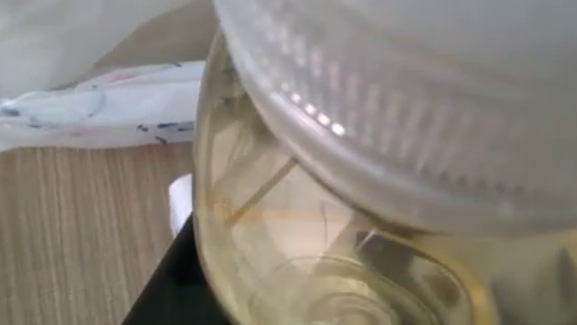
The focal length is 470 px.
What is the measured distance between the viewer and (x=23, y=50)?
255mm

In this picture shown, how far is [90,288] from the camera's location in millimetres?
257

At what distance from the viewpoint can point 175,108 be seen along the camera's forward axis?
223 millimetres

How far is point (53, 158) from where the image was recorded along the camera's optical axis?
0.294 metres

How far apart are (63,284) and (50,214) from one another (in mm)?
43

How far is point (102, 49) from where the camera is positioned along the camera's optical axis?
279 mm

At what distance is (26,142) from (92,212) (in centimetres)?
7.0

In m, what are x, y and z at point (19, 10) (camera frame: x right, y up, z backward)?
(-0.129, 0.073, -0.240)

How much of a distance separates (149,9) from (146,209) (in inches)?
4.55

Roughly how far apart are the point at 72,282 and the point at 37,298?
1.7 centimetres

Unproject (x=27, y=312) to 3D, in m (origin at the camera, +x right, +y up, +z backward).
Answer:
(-0.129, -0.075, -0.247)

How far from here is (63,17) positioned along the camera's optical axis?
0.826 feet

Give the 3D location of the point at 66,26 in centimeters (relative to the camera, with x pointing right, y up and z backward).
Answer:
(-11.5, 7.1, -25.7)

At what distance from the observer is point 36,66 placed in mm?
264

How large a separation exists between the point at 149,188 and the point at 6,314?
0.307ft

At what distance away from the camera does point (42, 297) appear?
0.825 feet

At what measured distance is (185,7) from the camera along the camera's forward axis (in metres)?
0.291
